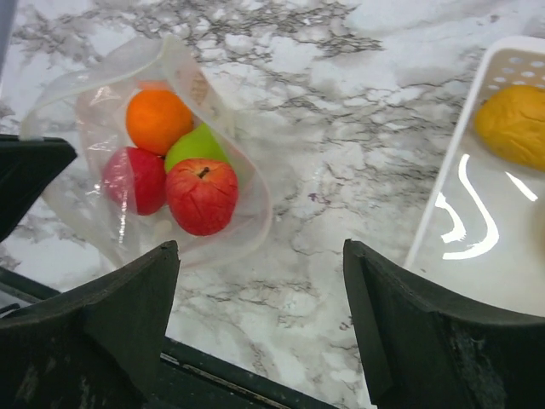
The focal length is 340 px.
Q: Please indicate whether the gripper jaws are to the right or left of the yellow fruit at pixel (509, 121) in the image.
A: left
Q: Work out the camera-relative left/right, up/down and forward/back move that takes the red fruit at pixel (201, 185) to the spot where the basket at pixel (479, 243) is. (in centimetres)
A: right 25.4; down 5.2; forward 3.5
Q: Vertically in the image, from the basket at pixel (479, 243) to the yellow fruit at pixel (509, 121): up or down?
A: up
